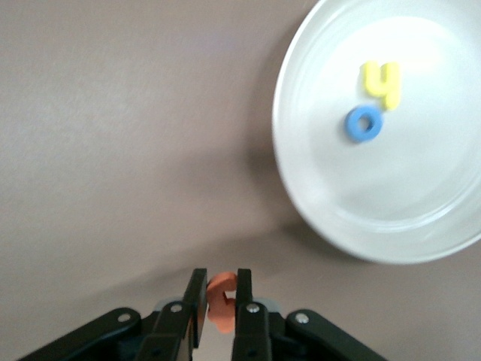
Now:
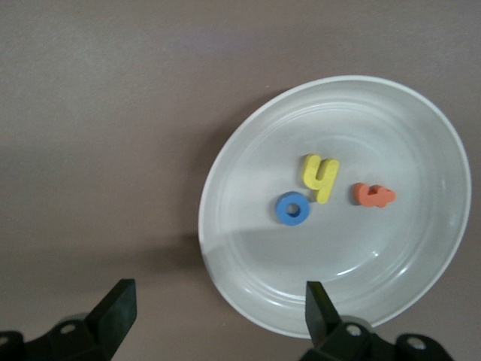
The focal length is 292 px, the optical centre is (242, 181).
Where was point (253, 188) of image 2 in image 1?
[318, 113]
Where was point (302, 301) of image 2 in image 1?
[403, 226]
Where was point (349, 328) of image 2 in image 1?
on the gripper
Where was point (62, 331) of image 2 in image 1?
on the gripper
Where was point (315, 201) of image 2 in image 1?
[385, 107]
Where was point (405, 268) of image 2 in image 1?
out of view
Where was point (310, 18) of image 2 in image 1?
out of view
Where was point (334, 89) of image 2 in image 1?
out of view
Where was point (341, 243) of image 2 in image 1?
[424, 150]
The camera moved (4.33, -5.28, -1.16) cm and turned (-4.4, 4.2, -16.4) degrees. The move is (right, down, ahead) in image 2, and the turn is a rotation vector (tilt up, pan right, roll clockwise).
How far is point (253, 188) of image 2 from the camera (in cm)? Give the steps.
Same point in image 1: (318, 113)
Lens distortion: small
Corrected for the turn = (318, 113) rotated by (4.4, -4.2, 16.4) degrees = (316, 112)
Shift in y = 112 - 188 = -76 px
Pixels from centre = 112 - 181 = -69 px
Depth = (focal length × move down - pixels from centre × move ahead) / shift = (292 × (-5.28) - (-69) × (-1.16)) / (-76) = (-1541.76 - 80.04) / (-76) = -1621.8 / (-76) = 21.3 cm
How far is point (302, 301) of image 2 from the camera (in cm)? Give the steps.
Same point in image 1: (403, 226)
Lens distortion: small
Corrected for the turn = (403, 226) rotated by (4.4, -4.2, 16.4) degrees = (359, 241)
Shift in y = 241 - 301 = -60 px
Pixels from centre = 241 - 181 = 60 px
Depth = (focal length × move down - pixels from centre × move ahead) / shift = (292 × (-5.28) - 60 × (-1.16)) / (-60) = (-1541.76 - (-69.6)) / (-60) = -1472.16 / (-60) = 24.5 cm
